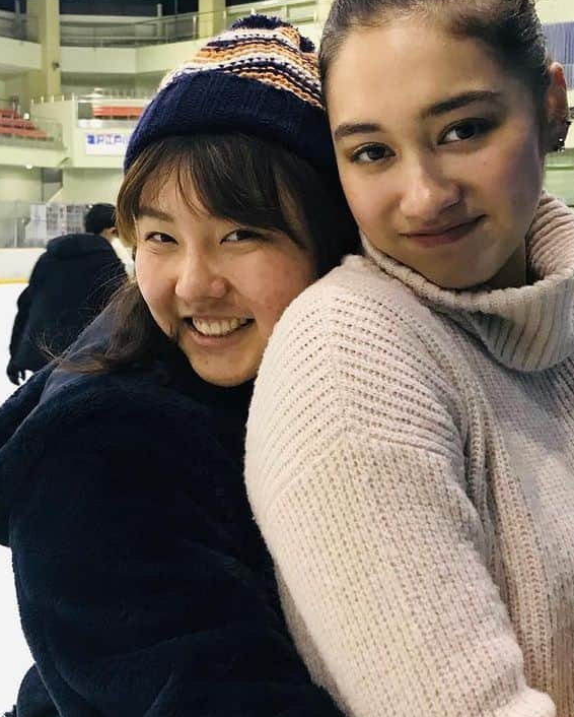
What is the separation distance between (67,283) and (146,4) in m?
32.8

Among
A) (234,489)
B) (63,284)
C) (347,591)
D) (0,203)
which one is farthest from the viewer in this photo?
(0,203)

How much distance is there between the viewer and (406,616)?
826mm

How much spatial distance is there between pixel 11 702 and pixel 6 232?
74.2 ft

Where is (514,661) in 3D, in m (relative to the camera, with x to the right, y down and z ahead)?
(0.18, 0.24, 0.85)

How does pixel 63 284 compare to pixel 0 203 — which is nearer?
pixel 63 284

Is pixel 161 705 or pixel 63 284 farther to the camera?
pixel 63 284

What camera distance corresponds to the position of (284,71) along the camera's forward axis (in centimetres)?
115

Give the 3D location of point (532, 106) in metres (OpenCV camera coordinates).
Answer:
(0.25, -0.26, 1.07)

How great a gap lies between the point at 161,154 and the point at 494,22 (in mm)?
393

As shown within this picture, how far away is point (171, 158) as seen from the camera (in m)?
1.17

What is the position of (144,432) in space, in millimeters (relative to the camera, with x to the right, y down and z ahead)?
(-129, 66, 953)

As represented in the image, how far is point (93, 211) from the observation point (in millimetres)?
5289

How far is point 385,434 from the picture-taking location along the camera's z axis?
845 millimetres

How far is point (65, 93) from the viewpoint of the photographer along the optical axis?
3367cm

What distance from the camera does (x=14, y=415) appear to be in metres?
1.12

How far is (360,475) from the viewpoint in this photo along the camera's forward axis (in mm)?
831

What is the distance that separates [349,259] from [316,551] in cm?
34

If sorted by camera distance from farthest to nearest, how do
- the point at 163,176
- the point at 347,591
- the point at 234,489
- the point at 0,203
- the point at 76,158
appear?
1. the point at 76,158
2. the point at 0,203
3. the point at 163,176
4. the point at 234,489
5. the point at 347,591

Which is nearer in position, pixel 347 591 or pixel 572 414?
pixel 347 591

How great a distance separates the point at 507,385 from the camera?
1028mm

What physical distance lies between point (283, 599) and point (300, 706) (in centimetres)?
11

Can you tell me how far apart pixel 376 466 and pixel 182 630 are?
220 mm
